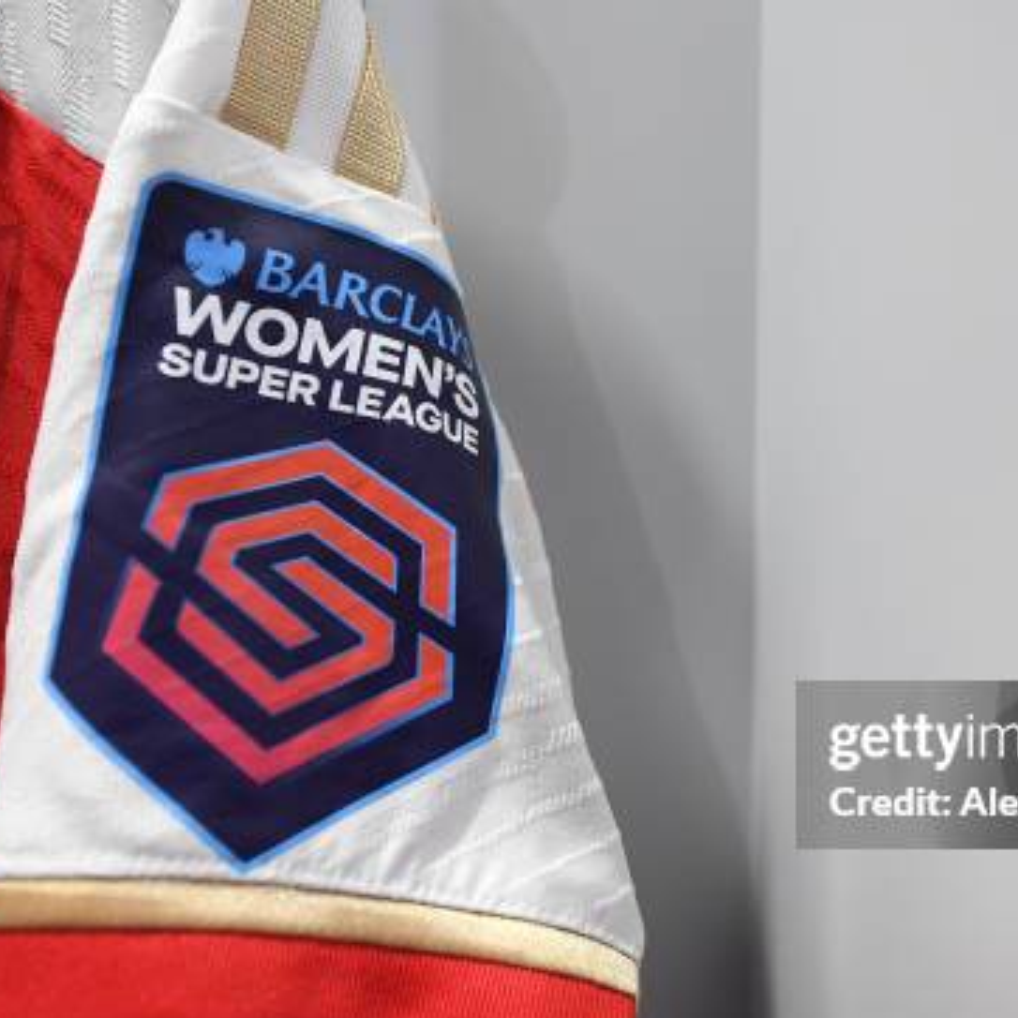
I'm about to grab the navy hexagon badge at pixel x=285, y=521. How wide is it? -> About 66 millimetres
what length is the navy hexagon badge at pixel x=285, y=521 -> About 101 millimetres
Estimate the camera's range to the gold trim stripe at pixel x=288, y=920. -> About 242 millimetres
